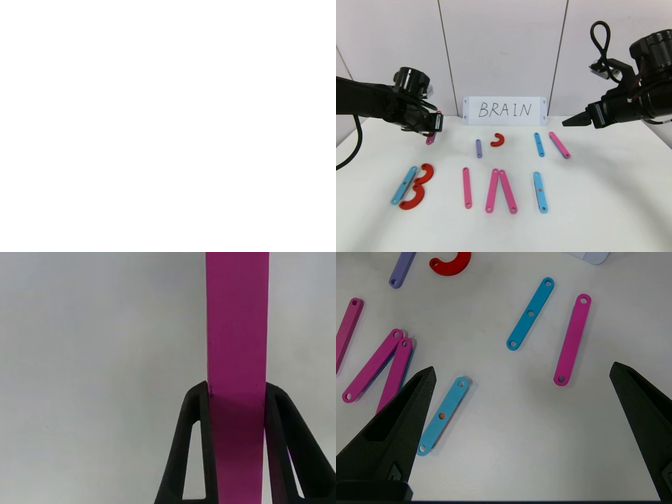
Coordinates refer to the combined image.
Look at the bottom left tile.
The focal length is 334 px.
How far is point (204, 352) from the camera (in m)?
0.22
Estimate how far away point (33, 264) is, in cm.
22.5
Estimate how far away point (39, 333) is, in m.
0.22
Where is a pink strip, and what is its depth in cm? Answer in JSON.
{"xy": [237, 317], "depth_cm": 11.3}
